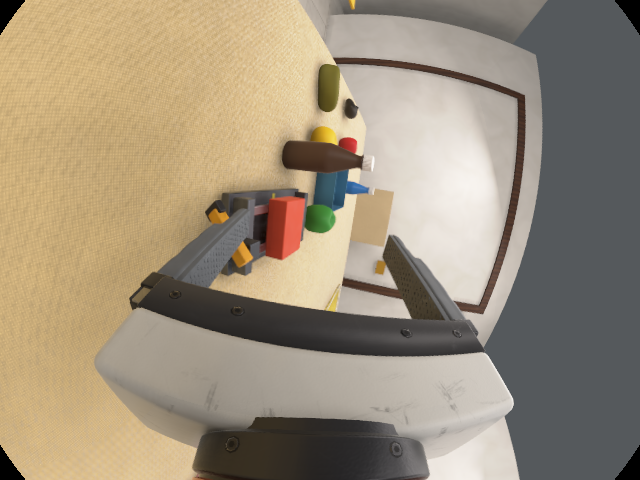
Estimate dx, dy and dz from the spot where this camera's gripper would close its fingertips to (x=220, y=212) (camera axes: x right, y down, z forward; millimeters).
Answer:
(-97, -22, 3)

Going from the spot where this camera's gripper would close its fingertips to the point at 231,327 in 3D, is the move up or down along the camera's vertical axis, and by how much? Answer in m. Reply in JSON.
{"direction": "down", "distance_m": 0.032}

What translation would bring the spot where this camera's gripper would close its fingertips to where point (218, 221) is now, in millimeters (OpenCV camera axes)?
(-99, -13, 2)

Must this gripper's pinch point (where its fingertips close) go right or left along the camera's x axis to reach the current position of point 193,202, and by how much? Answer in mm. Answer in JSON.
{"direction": "left", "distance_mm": 136}

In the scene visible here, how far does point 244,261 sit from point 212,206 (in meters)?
0.065

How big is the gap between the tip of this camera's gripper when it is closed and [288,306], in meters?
0.135

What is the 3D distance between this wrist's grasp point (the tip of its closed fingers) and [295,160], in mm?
222

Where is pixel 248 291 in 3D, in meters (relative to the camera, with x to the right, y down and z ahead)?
(-0.123, 0.089, 0.375)

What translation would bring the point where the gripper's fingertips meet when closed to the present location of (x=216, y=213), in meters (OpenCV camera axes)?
(-0.101, -0.021, 0.001)

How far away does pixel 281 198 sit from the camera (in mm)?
343

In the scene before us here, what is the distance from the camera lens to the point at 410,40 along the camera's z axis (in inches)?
68.66

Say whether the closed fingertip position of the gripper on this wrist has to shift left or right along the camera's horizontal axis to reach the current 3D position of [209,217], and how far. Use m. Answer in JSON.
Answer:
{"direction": "left", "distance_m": 0.111}

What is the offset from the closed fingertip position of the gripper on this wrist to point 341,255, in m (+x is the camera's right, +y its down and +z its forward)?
(0.122, 0.092, 1.066)

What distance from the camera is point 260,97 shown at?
0.920 feet

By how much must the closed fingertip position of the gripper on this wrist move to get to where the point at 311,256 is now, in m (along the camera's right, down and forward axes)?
(-0.025, 0.056, 0.496)

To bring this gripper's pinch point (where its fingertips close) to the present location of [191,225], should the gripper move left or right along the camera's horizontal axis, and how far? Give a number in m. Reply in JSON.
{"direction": "left", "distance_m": 0.140}

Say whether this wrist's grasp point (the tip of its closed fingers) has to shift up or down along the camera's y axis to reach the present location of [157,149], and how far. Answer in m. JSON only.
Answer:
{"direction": "up", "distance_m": 0.076}

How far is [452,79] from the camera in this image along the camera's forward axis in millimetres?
1743
